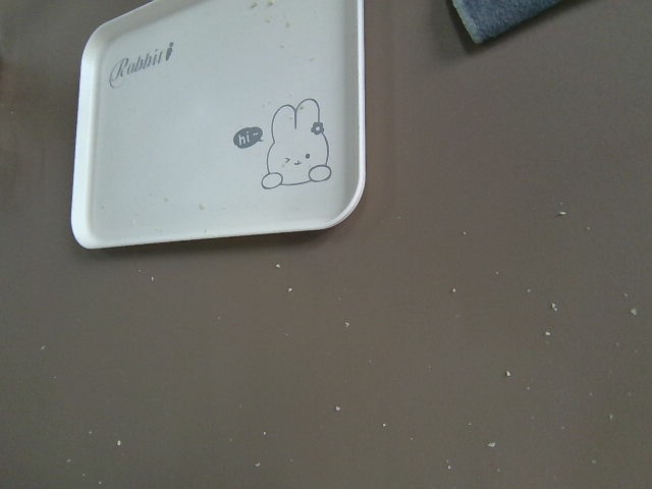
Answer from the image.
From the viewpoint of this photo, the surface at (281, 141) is 352mm away.
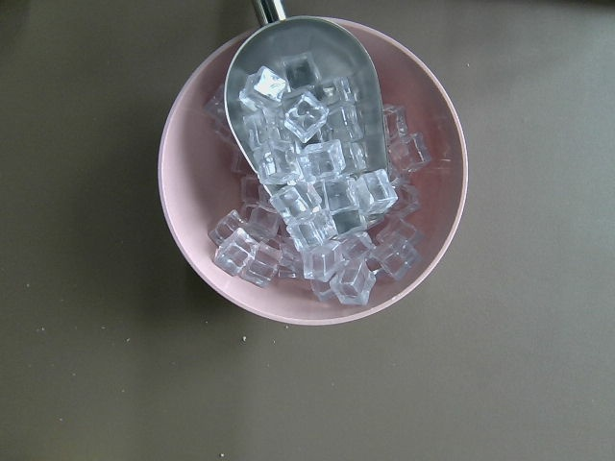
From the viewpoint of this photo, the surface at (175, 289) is 378mm away.
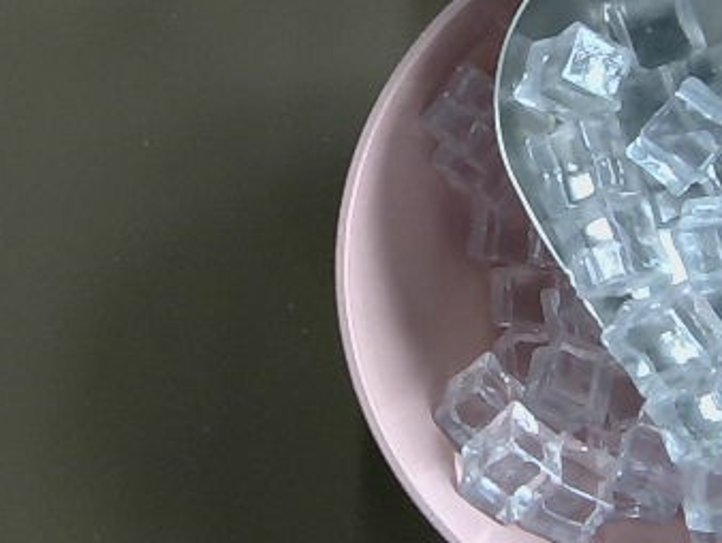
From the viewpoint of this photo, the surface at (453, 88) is 293mm away.
